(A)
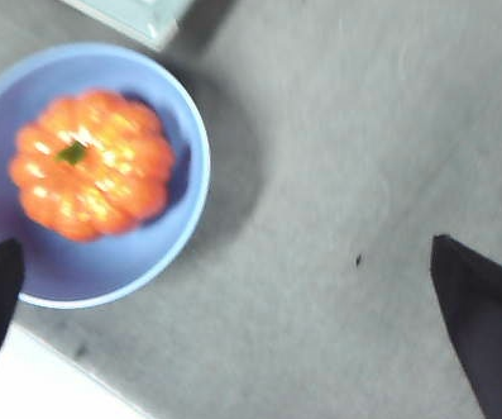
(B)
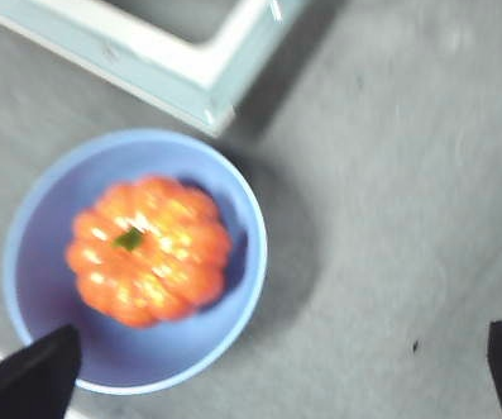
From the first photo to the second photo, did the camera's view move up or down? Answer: up
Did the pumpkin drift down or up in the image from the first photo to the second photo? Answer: down
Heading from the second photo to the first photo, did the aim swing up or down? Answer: down
